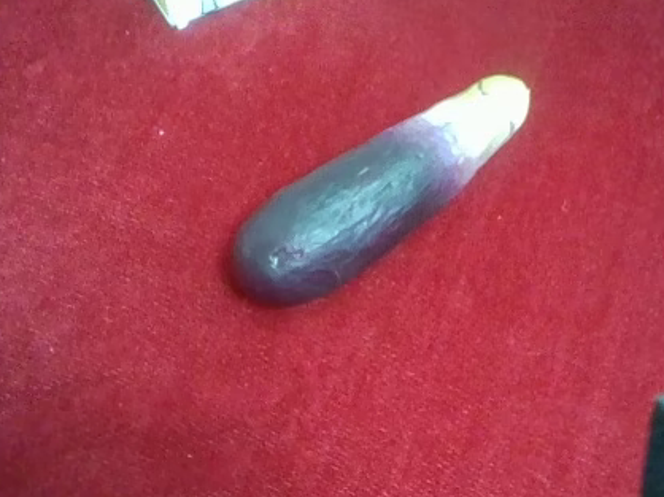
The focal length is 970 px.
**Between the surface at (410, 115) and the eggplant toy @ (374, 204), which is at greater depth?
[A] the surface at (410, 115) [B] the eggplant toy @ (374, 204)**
[A]

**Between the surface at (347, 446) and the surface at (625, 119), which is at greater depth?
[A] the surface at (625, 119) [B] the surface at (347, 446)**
[A]

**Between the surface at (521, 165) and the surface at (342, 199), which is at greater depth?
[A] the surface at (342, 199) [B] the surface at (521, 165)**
[B]

